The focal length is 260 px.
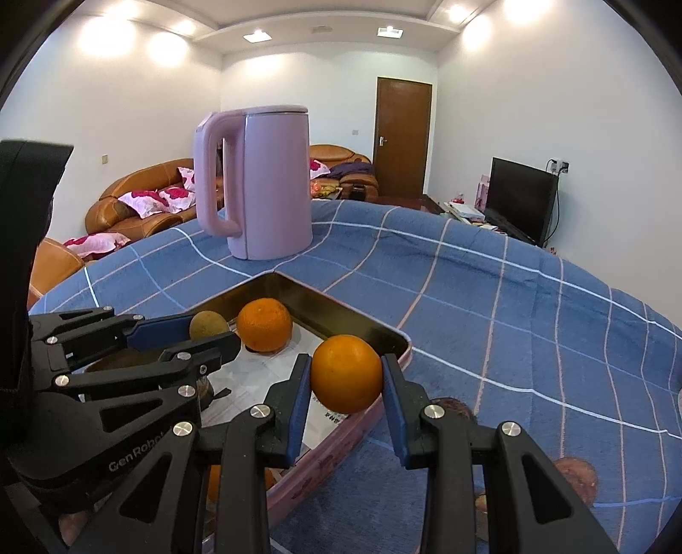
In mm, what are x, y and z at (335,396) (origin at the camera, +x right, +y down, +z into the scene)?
(-4, 43, 104)

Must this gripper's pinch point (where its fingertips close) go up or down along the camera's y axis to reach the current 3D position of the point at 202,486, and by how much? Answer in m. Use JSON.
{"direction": "down", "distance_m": 0.020}

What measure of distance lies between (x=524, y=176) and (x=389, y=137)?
9.567ft

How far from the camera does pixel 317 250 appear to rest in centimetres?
38.3

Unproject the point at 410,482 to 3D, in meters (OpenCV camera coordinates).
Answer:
(0.040, 0.113, 0.123)

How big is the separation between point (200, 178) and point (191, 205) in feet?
7.63

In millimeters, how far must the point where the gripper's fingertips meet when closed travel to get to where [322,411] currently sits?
60

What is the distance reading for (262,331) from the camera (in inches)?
7.65

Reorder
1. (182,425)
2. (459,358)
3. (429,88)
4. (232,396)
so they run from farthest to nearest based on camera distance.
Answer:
(429,88)
(459,358)
(232,396)
(182,425)

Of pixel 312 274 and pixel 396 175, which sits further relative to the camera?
pixel 396 175

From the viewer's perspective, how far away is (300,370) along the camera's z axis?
10.2 cm

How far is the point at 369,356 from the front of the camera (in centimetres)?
11.0

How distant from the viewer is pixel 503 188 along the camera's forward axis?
152.9 centimetres

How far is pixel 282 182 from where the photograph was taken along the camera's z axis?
1.032 ft

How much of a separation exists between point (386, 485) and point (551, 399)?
0.16 m

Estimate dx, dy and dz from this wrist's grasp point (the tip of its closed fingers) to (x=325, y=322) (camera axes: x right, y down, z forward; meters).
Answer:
(-0.016, -0.012, 0.090)

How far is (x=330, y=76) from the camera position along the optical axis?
303.5cm

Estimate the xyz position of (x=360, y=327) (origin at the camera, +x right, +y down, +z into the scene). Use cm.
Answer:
(1.2, 2.5, 19.2)

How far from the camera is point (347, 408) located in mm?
106

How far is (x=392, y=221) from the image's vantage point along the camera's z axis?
0.37m

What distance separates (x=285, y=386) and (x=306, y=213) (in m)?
0.32

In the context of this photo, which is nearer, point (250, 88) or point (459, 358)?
point (459, 358)

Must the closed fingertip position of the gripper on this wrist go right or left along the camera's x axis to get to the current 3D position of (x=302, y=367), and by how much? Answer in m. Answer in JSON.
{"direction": "left", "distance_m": 0.018}

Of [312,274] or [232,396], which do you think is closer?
[232,396]

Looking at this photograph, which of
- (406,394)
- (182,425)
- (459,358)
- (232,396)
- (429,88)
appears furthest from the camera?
(429,88)

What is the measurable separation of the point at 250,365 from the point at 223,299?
5.9 cm

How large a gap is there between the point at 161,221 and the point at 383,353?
2055 millimetres
